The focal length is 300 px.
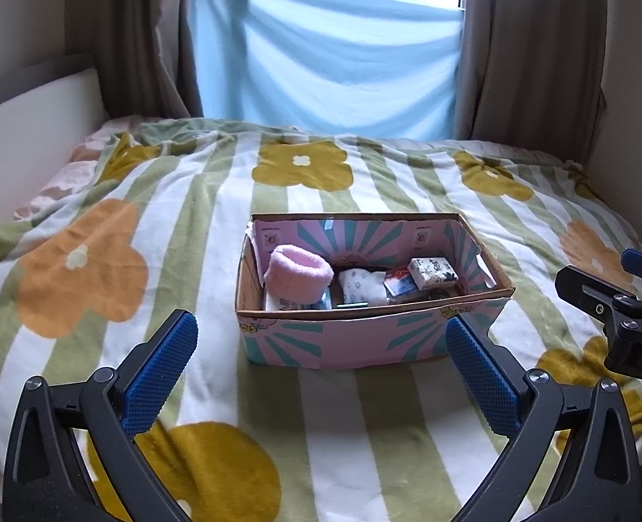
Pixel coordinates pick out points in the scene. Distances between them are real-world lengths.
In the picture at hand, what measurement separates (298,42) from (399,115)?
506 millimetres

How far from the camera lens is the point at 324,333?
291 mm

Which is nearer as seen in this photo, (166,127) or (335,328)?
(335,328)

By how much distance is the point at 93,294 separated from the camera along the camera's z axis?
34.4 cm

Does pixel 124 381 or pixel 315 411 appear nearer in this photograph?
pixel 124 381

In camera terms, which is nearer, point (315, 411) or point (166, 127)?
point (315, 411)

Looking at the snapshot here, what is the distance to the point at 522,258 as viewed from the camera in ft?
1.569

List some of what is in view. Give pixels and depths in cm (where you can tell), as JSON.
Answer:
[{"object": "white patterned pouch", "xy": [361, 285], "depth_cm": 38.9}, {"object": "small patterned box", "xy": [432, 272], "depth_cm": 39.2}, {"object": "pink fuzzy roll", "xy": [298, 272], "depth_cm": 33.7}, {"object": "white headboard", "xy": [10, 142]}]

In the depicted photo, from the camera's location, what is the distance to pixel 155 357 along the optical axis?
8.2cm

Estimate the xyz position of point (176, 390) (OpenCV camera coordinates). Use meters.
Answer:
(-0.170, 0.160, 0.298)

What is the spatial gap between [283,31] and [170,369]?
1163 millimetres

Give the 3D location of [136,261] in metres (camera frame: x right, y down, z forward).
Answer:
(-0.288, 0.009, 0.398)

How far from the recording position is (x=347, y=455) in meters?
0.270

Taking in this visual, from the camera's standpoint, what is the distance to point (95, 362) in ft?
0.967

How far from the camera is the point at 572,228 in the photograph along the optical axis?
56.3 cm

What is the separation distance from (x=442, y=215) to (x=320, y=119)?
2.814 feet

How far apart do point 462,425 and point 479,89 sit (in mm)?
1106

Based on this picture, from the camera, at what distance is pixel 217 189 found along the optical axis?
0.545 metres
